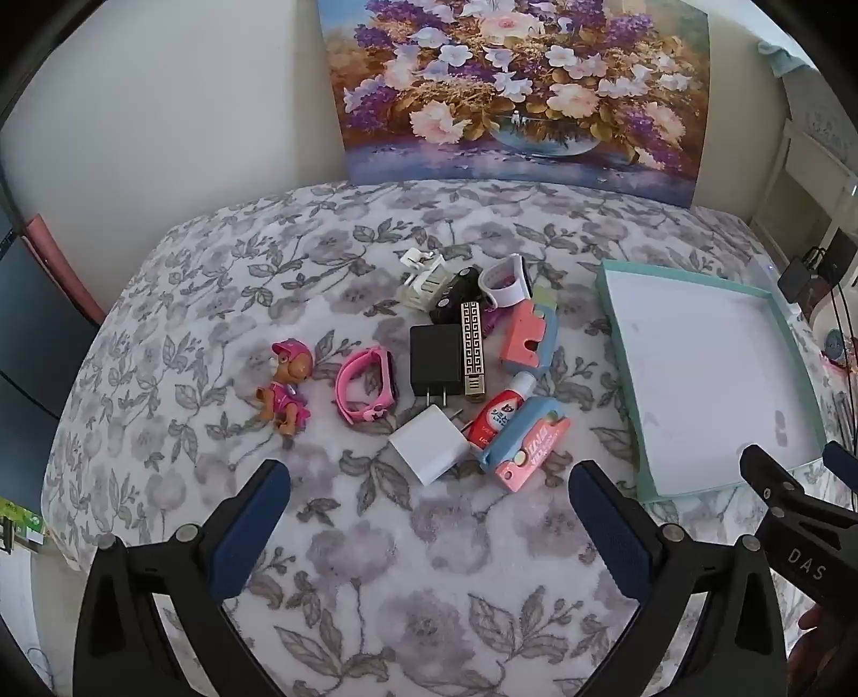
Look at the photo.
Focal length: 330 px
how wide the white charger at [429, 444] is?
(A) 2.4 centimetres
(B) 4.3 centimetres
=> B
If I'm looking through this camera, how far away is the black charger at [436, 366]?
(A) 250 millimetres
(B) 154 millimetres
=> A
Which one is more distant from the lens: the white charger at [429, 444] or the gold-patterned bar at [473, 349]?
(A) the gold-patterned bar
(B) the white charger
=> A
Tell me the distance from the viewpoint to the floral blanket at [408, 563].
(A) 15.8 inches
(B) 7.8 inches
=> B
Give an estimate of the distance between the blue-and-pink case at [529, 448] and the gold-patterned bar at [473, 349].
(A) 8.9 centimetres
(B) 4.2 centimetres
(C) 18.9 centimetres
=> A
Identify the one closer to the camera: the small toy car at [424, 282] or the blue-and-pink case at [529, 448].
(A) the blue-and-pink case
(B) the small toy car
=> A
